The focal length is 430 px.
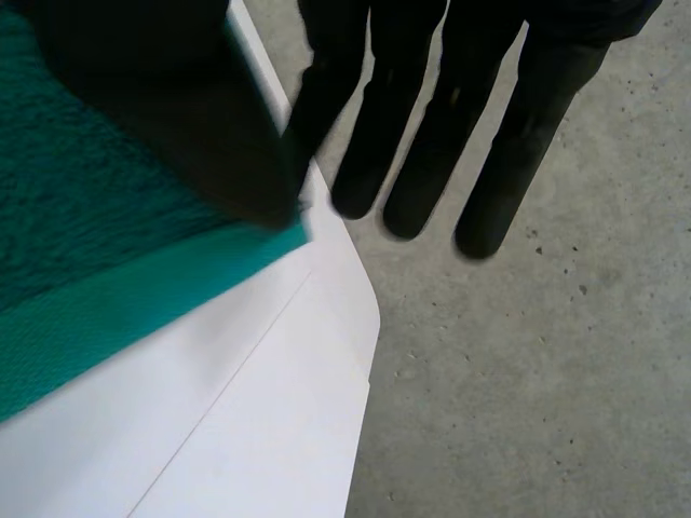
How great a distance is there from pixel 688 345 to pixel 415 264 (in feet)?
1.133

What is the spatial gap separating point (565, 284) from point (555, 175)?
13.6 cm

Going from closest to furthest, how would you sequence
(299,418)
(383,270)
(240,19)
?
1. (299,418)
2. (240,19)
3. (383,270)

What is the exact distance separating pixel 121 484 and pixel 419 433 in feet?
1.820

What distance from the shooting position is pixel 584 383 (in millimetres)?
554

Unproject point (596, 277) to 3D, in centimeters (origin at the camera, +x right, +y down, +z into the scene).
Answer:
(30.8, 2.7, 51.1)

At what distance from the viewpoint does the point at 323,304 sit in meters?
0.369

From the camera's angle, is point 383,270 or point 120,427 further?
point 383,270

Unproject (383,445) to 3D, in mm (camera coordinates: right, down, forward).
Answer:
(64, 289, 645)

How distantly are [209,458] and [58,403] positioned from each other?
0.071 meters

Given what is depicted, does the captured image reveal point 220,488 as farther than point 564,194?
No

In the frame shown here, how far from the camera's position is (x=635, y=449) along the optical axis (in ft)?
1.866

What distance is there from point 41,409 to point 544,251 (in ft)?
1.692

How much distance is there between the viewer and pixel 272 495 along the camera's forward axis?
0.207 m

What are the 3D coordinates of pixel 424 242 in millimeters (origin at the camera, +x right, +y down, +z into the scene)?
(105, -17, 537)

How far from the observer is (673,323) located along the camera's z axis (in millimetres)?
510

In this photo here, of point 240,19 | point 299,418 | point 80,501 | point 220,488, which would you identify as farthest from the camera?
point 240,19

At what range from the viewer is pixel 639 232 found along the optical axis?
0.486 metres

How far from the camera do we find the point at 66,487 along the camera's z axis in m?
0.123

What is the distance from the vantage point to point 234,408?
0.205 meters

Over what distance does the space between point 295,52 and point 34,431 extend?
1.554 feet

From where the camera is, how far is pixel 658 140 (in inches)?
17.92

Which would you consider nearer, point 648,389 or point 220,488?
point 220,488
